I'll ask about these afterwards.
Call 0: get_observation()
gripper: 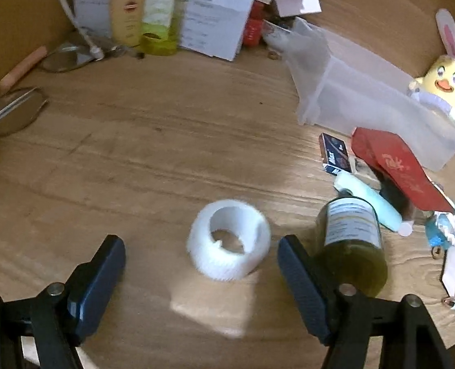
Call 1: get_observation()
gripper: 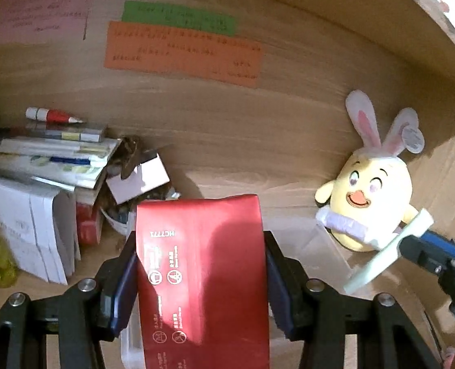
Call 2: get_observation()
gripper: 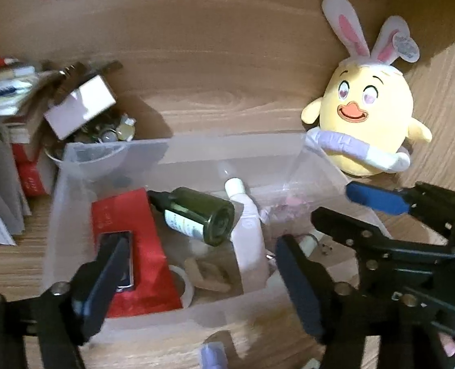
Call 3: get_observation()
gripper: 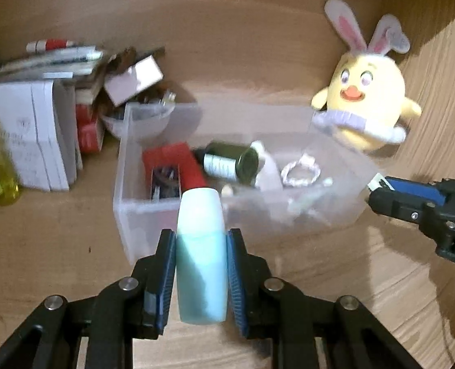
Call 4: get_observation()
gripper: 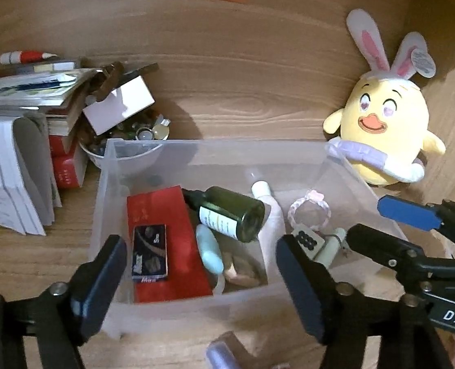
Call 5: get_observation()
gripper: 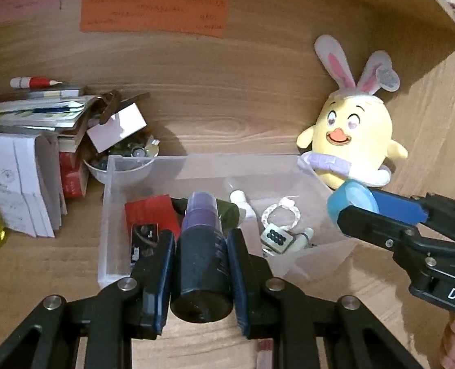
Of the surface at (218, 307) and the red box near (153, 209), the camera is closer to the surface at (218, 307).
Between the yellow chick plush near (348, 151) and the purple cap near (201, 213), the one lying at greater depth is the yellow chick plush.
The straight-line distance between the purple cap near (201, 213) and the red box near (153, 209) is 0.15m.
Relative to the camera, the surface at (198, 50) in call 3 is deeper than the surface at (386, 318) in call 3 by 0.16m.
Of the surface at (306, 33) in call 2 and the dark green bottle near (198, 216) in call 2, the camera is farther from the surface at (306, 33) in call 2.
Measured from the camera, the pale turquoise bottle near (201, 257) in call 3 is 0.11m away.
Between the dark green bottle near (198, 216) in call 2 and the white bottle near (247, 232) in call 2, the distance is 0.06m.
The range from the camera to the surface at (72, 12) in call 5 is 0.23m.
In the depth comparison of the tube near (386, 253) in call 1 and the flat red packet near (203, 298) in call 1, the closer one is the flat red packet.
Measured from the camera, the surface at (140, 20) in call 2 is 0.23m away.
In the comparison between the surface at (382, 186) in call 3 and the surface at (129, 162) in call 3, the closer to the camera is the surface at (382, 186) in call 3.
